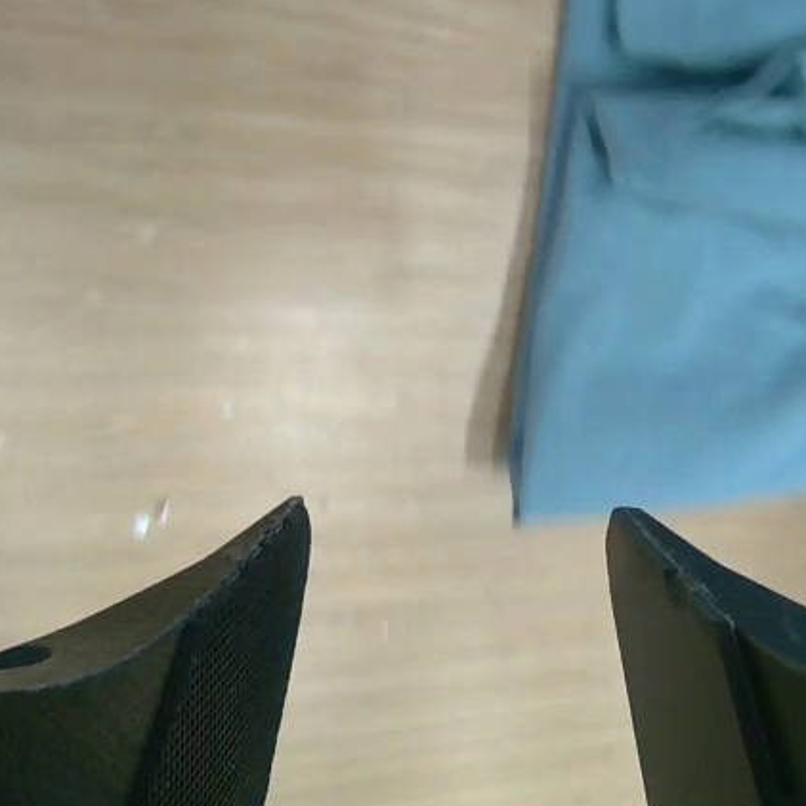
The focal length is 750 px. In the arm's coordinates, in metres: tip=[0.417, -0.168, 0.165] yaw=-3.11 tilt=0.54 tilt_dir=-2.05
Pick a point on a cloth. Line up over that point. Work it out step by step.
Cloth: pixel (799, 169)
Spot straight below the gripper: (353, 316)
Gap right in the picture ≈ 0.172 m
Gap up in the picture ≈ 0.052 m
Picture right, in the arm's axes = (cos(yaw), sin(yaw)) = (cos(-3.11), sin(-3.11)) = (-1.000, -0.032)
Picture up, in the arm's axes = (-sin(yaw), cos(yaw)) = (0.032, -1.000)
Move = gap right × picture right + gap up × picture up = 0.172 × (-1.000, -0.032) + 0.052 × (0.032, -1.000) = (-0.170, -0.058) m
New position = tip + move = (0.417, -0.168) + (-0.170, -0.058) = (0.247, -0.226) m
Length of the move = √((-0.170)² + (-0.058)²) = 0.180 m
Lined up before the move (within 0.02 m)? 0.180 ≥ 0.02, so no
